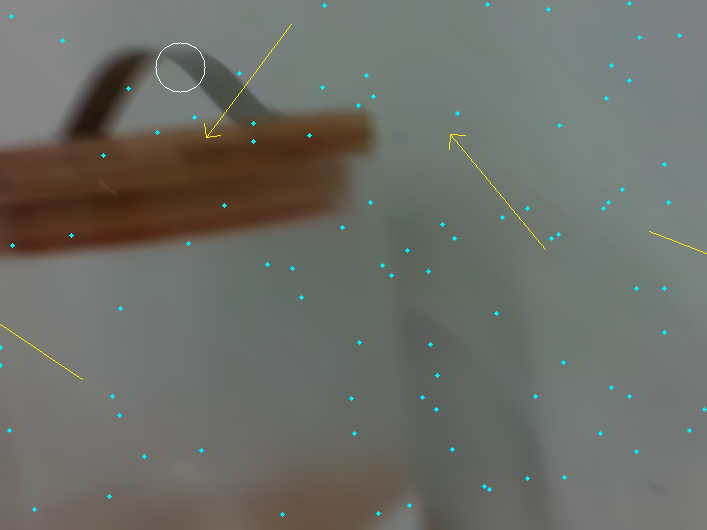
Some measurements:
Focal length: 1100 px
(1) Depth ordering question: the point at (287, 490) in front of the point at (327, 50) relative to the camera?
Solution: yes
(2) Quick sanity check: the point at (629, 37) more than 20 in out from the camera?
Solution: no
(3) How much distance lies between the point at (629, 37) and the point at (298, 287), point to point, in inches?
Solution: As the crow flies, the point at (629, 37) to the point at (298, 287) is 6.0 in.
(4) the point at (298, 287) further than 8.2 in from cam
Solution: yes
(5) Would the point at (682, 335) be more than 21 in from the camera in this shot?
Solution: no
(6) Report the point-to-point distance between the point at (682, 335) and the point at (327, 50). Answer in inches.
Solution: Straight-line distance, the point at (682, 335) to the point at (327, 50): 8.0 in.
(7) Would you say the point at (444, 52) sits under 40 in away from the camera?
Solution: yes
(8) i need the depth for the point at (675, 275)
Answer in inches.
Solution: The distance between the camera and the point at (675, 275) comes out to 16.0 in.
